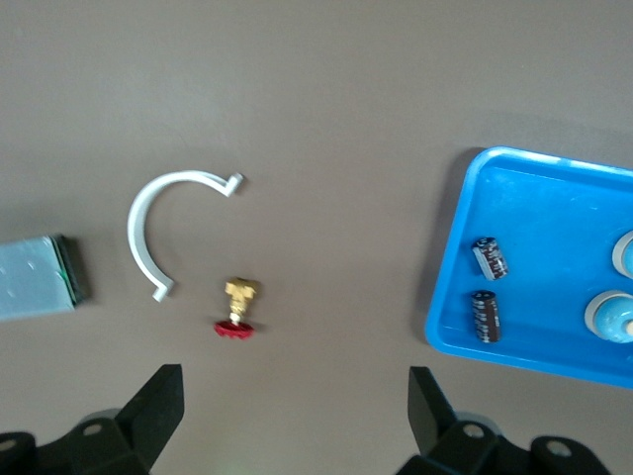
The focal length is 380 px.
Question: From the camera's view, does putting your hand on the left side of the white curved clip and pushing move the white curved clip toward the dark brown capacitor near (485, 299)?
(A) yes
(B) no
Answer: A

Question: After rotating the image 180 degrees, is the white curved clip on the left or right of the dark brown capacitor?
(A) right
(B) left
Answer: A

